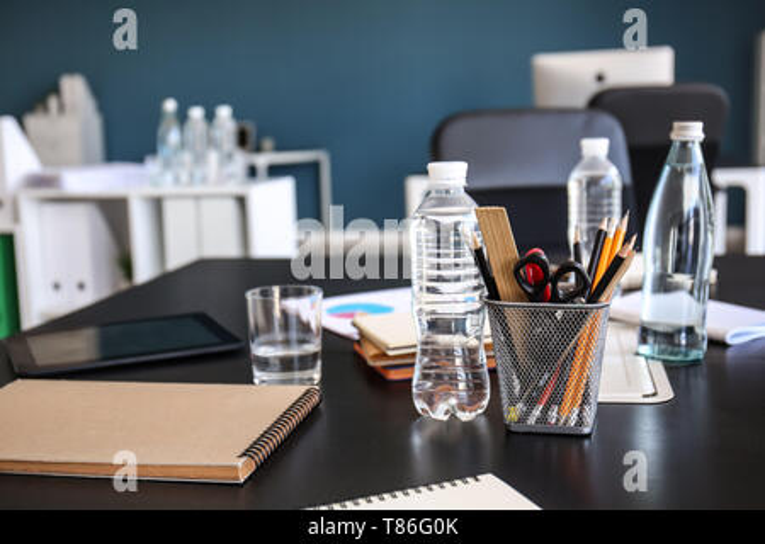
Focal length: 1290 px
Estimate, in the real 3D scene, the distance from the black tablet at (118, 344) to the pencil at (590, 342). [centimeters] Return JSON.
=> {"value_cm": 52.6}
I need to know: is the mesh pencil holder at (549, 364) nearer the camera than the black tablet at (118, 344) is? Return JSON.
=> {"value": true}
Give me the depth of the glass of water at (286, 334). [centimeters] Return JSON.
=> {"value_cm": 121.3}
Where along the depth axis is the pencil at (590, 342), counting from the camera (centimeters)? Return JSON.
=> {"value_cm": 106.4}
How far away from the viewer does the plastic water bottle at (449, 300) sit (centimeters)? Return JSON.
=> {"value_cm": 124.8}
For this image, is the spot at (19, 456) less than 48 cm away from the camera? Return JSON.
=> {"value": false}
